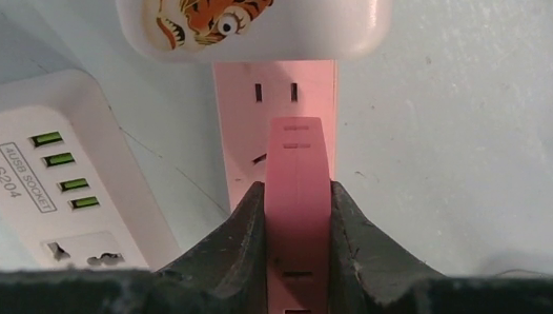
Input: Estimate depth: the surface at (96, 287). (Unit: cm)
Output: Looks like 3.5 cm.
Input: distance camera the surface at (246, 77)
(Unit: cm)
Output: About 15.8 cm.
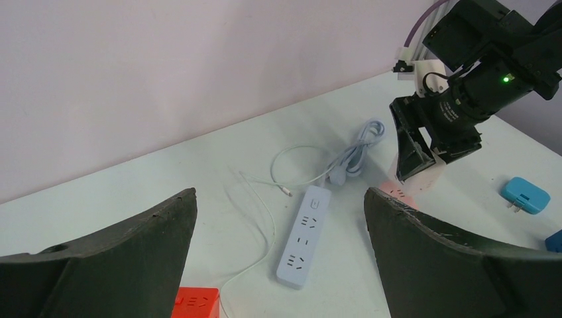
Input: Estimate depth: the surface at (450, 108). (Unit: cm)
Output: Looks like 34.9 cm.
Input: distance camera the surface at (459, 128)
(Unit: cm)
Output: About 36.0 cm.
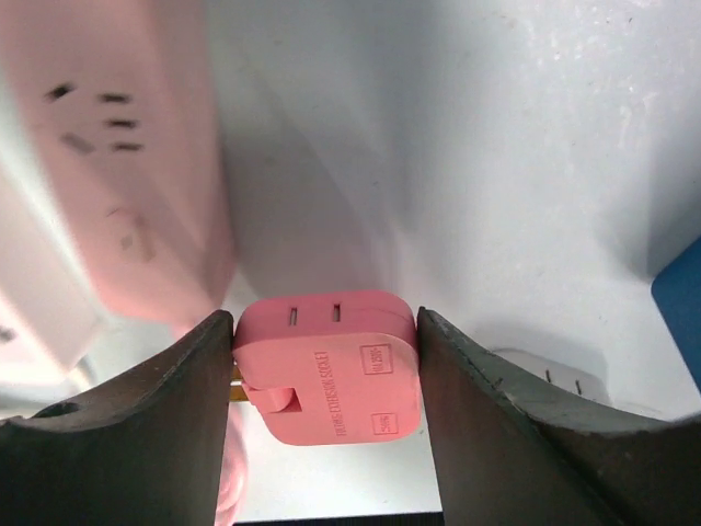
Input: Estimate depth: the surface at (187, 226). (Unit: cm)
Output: Looks like 13.2 cm.
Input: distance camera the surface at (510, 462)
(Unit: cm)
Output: About 7.1 cm.
